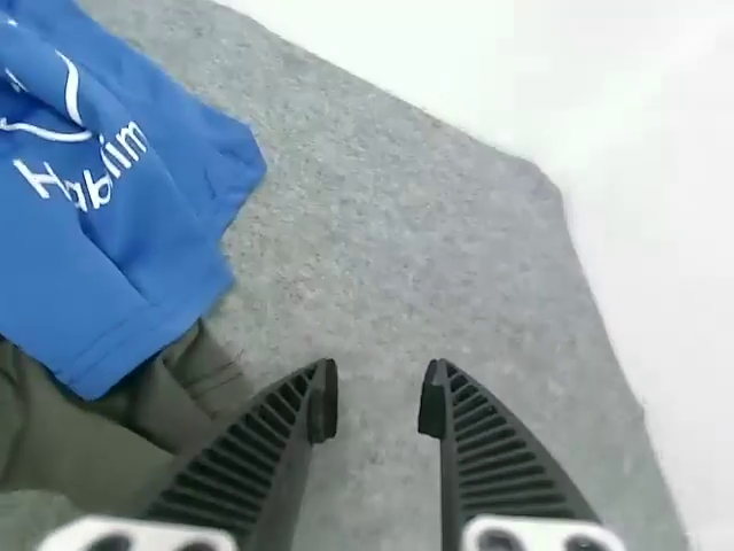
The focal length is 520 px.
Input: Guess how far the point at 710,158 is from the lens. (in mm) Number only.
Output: 355
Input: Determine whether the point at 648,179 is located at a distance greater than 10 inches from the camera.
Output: Yep
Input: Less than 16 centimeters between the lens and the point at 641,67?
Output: Nope
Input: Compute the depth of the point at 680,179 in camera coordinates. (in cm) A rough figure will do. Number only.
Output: 37
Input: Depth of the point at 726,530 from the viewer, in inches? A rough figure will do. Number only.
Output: 12
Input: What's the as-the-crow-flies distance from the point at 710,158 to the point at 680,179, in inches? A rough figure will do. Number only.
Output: 1
